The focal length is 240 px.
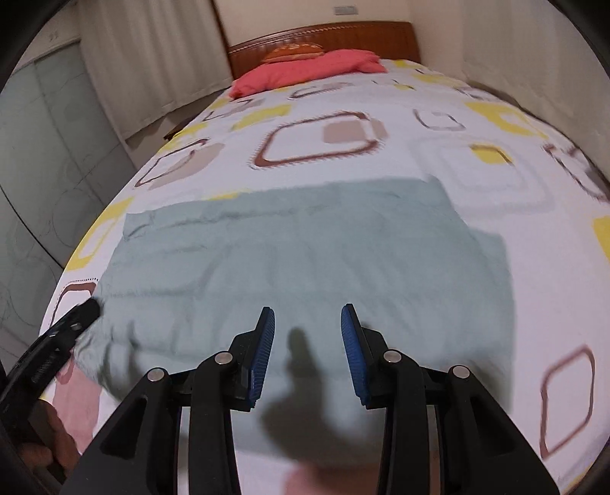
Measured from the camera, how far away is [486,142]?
324 mm

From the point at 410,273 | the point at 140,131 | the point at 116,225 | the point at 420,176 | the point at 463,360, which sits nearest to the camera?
the point at 463,360

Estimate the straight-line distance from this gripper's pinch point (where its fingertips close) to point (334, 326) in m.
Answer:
0.028

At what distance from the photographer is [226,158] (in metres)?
0.460

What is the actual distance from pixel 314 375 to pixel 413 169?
303 millimetres

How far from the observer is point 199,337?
0.161 metres

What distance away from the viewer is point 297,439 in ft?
0.363

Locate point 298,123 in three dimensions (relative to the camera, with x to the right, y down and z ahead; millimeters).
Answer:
(-26, -327, 512)

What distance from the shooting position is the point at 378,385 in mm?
66

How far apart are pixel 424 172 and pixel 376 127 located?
7.55 inches

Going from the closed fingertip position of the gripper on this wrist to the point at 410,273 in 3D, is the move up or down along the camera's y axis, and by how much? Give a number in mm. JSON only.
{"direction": "up", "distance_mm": 23}

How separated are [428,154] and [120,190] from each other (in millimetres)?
2580

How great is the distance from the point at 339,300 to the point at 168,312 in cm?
15.0

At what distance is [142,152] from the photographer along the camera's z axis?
182.4 centimetres

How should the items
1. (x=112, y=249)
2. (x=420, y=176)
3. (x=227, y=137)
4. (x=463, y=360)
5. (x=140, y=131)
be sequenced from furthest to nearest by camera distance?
1. (x=140, y=131)
2. (x=227, y=137)
3. (x=112, y=249)
4. (x=420, y=176)
5. (x=463, y=360)

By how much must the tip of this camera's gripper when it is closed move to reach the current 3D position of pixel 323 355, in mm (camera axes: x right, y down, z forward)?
(8, 26, 10)

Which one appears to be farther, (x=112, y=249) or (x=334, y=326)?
(x=112, y=249)

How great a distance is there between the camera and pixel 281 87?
1.011 metres

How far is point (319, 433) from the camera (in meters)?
0.110

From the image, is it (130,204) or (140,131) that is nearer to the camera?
(130,204)

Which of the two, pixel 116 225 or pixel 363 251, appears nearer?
pixel 363 251

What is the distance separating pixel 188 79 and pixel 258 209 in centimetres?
189.8

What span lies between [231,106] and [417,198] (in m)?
1.128

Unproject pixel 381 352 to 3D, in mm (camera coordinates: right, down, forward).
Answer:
(26, 35, 78)

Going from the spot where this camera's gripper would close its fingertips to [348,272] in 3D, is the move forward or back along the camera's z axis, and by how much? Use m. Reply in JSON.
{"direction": "forward", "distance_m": 0.047}

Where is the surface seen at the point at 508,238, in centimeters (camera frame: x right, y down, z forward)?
(22.8, -2.0, 19.6)

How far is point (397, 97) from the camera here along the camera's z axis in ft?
1.811
